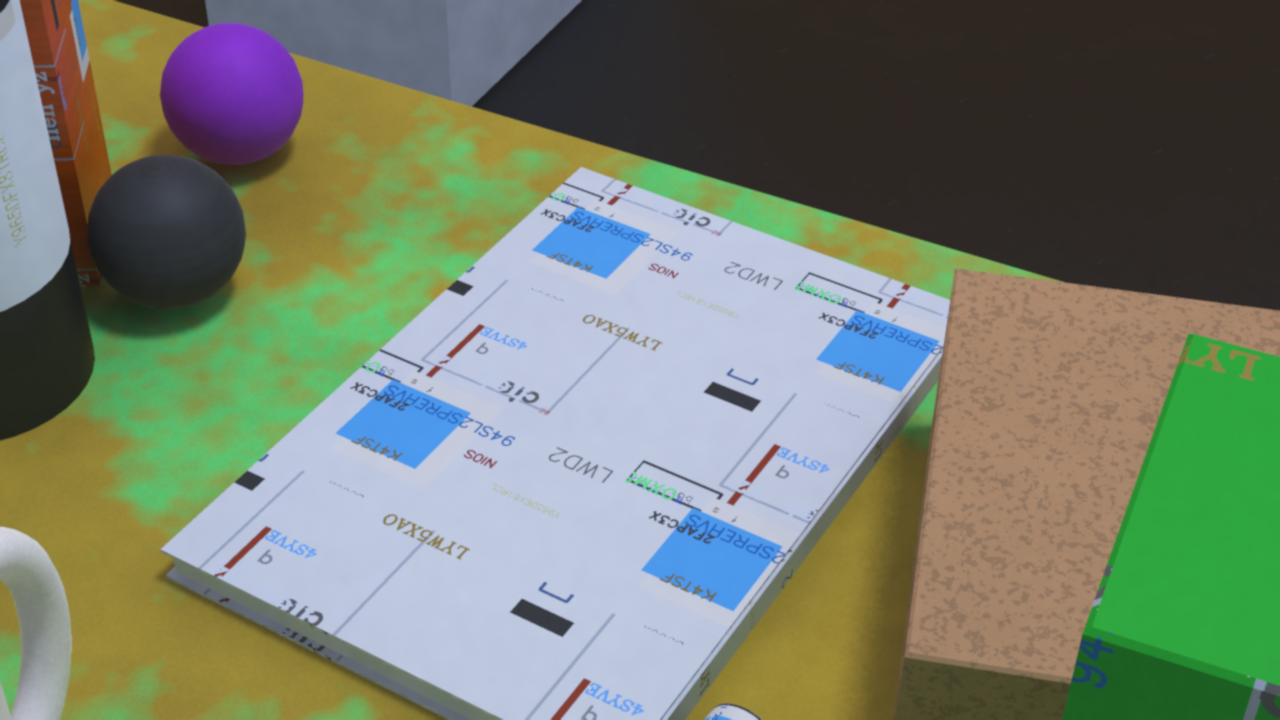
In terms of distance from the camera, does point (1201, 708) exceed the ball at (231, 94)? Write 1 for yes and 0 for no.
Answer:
0
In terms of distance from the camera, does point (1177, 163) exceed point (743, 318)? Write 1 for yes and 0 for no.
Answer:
1
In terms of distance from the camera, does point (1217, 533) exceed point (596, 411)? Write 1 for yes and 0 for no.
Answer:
0
